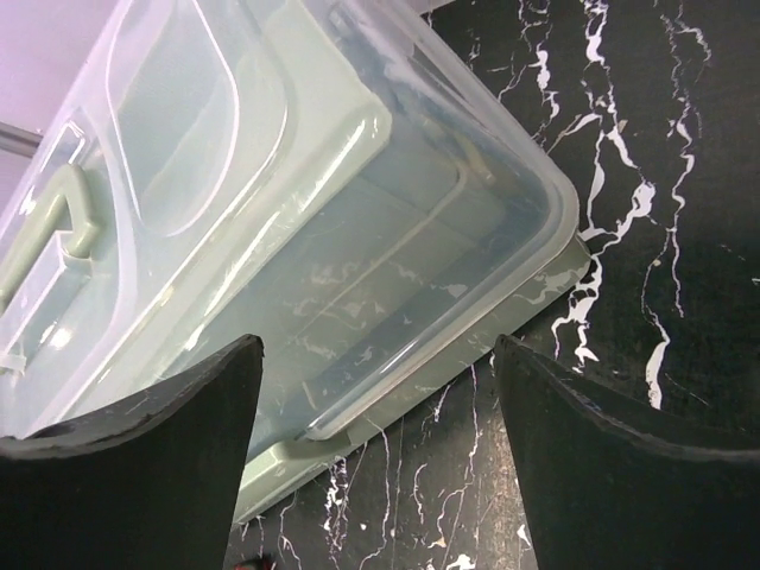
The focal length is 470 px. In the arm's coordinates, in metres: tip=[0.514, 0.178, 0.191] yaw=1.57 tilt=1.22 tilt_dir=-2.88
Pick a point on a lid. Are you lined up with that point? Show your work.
Lid: at (178, 214)
Where the gripper would land if lowered straight down: (550, 379)
Gap right in the picture ≈ -0.052 m
Gap up in the picture ≈ 0.046 m
Picture right, in the arm's axes = (cos(yaw), sin(yaw)) = (cos(1.57), sin(1.57)) = (0.001, 1.000)
Picture up, in the arm's axes = (-sin(yaw), cos(yaw)) = (-1.000, 0.001)
Move = gap right × picture right + gap up × picture up = -0.052 × (0.001, 1.000) + 0.046 × (-1.000, 0.001) = (-0.046, -0.052) m
New position = tip + move = (0.514, 0.178) + (-0.046, -0.052) = (0.468, 0.126) m
Distance to move = √((-0.046)² + (-0.052)²) = 0.069 m
Lined up (within 0.02 m)? 0.069 ≥ 0.02, so no
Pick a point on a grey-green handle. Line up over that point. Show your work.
Grey-green handle: at (67, 190)
Where the gripper would land if lowered straight down: (550, 379)
Gap right in the picture ≈ -0.149 m
Gap up in the picture ≈ 0.084 m
Picture right, in the arm's axes = (cos(yaw), sin(yaw)) = (cos(1.57), sin(1.57)) = (0.001, 1.000)
Picture up, in the arm's axes = (-sin(yaw), cos(yaw)) = (-1.000, 0.001)
Move = gap right × picture right + gap up × picture up = -0.149 × (0.001, 1.000) + 0.084 × (-1.000, 0.001) = (-0.084, -0.149) m
New position = tip + move = (0.514, 0.178) + (-0.084, -0.149) = (0.430, 0.029) m
Distance to move = √((-0.084)² + (-0.149)²) = 0.171 m
Already lined up (within 0.02 m)? 0.171 ≥ 0.02, so no
